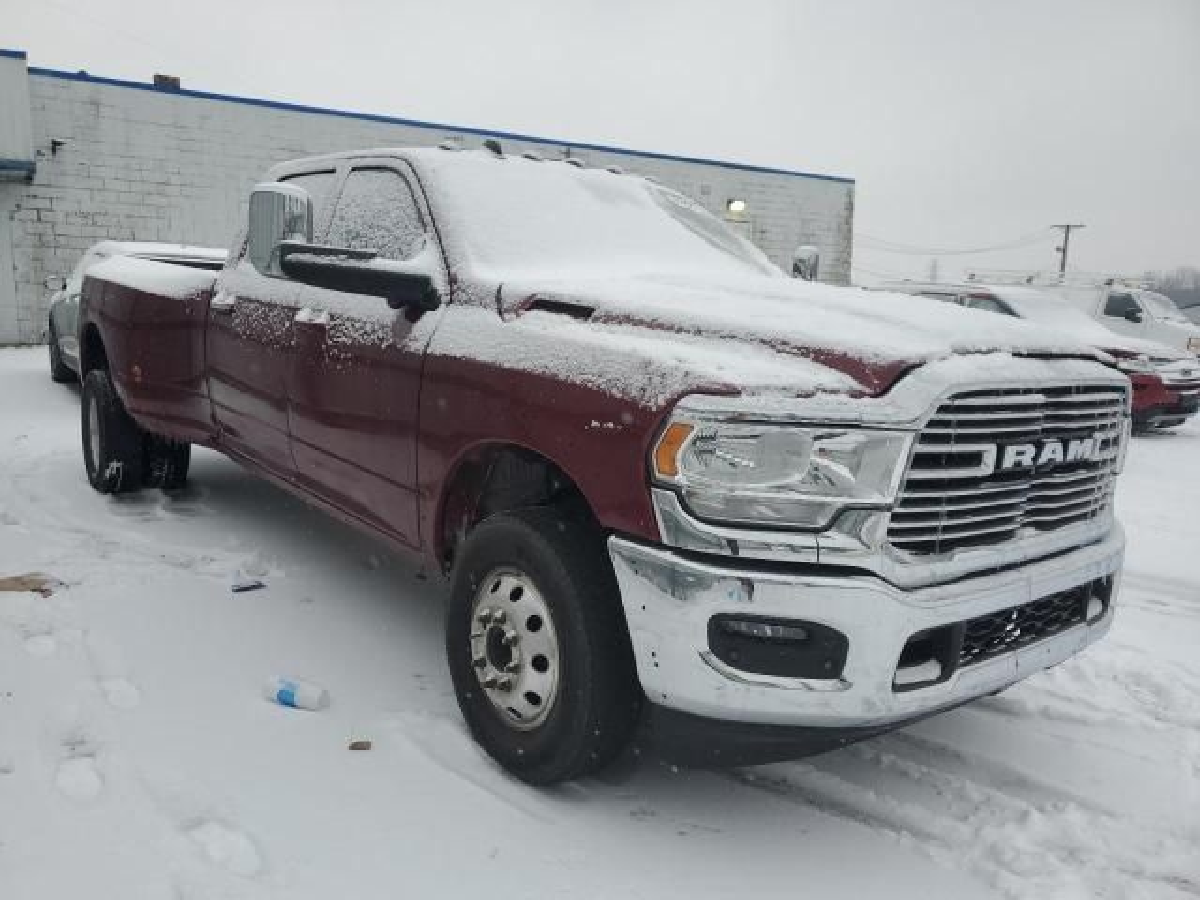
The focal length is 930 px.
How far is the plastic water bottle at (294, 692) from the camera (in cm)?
302.7
